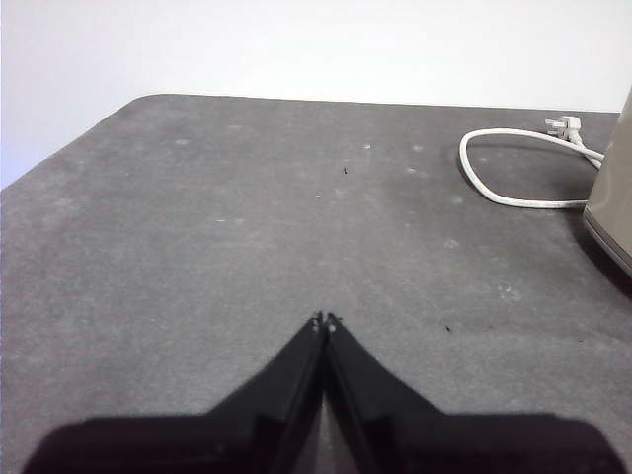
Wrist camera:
With the surface at (300, 359) set to zero depth, the surface at (390, 87) sits at 648 millimeters.
Measured from the camera, the surface at (189, 270) is 353 millimeters away.
The distance of the surface at (139, 112) from the surface at (75, 56) is about 154 millimeters.
The distance from the camera to the surface at (75, 56) exceeds that to the surface at (452, 290) by 374 millimeters.
The Euclidean distance from the surface at (452, 290) to the surface at (373, 40) measures 506 millimeters.
The surface at (139, 112) lies at roughly 684 millimeters from the camera.
The camera sees the surface at (373, 40) at a depth of 707 millimeters.
